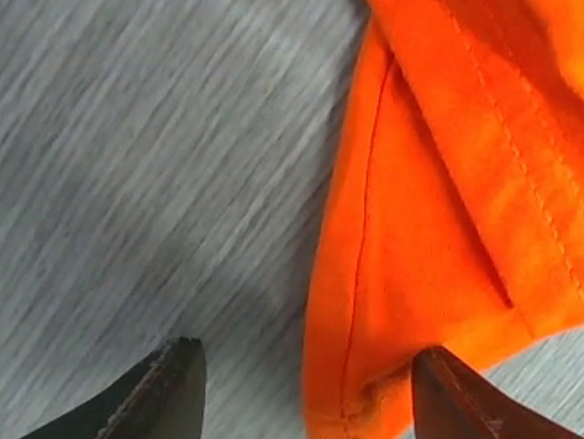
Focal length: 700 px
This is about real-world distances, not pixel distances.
distance from the spot at pixel (x=143, y=15) to the spot at pixel (x=256, y=6): 2.0 cm
Euclidean the spot at pixel (x=33, y=63)–the spot at pixel (x=56, y=386): 6.6 cm
the spot at pixel (x=479, y=420) observed depth: 9.3 cm
depth to the spot at pixel (x=272, y=88): 13.7 cm
distance between the spot at pixel (x=479, y=420) and the spot at pixel (x=43, y=149): 9.2 cm
